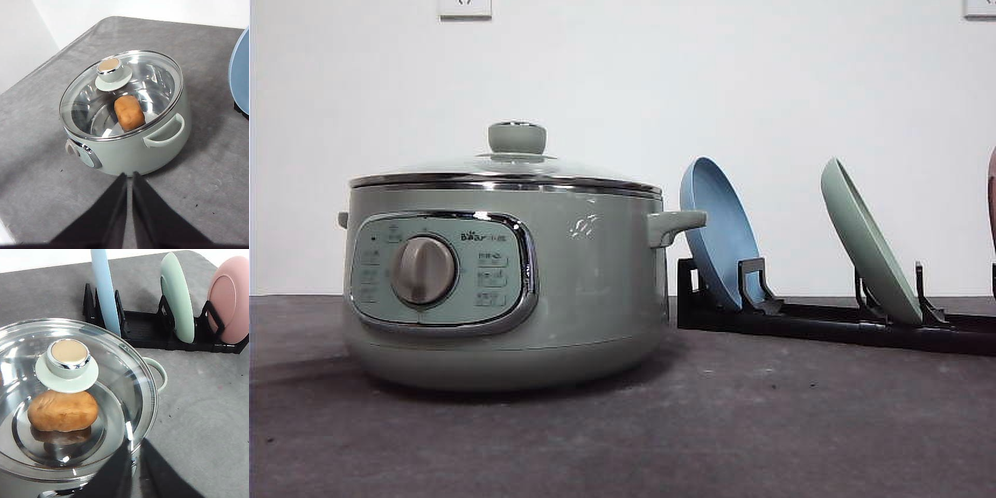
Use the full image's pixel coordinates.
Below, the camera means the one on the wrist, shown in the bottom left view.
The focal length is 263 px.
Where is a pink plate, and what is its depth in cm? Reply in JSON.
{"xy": [234, 298], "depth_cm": 57.6}
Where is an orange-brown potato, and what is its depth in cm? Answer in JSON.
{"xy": [62, 411], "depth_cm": 35.4}
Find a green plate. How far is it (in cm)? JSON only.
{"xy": [177, 296], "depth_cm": 54.1}
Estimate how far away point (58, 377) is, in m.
0.292
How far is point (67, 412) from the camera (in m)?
0.355
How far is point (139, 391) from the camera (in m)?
0.380
